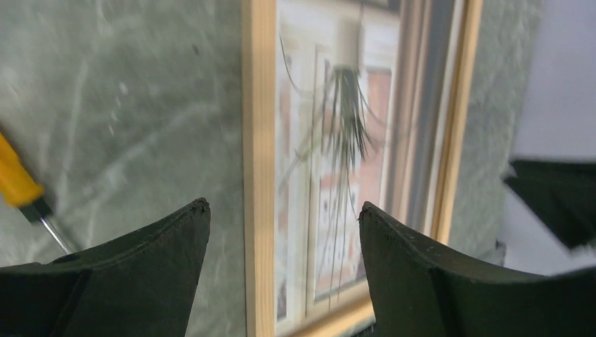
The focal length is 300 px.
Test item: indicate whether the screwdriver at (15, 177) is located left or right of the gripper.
Left
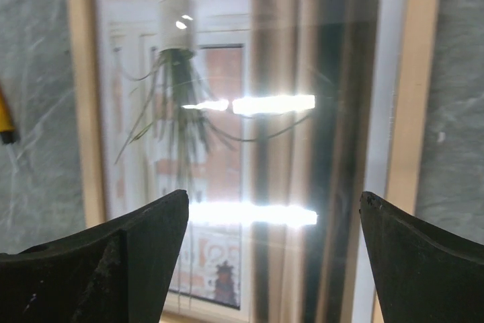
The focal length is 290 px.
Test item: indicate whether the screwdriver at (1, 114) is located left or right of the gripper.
Left
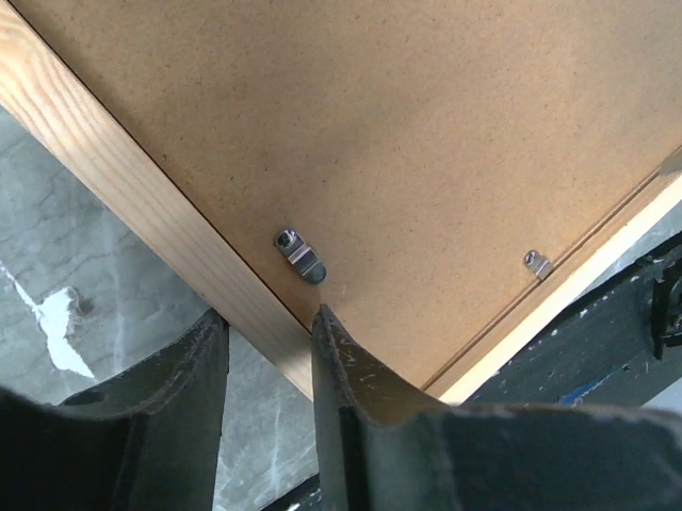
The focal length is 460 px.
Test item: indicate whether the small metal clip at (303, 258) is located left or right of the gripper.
Right
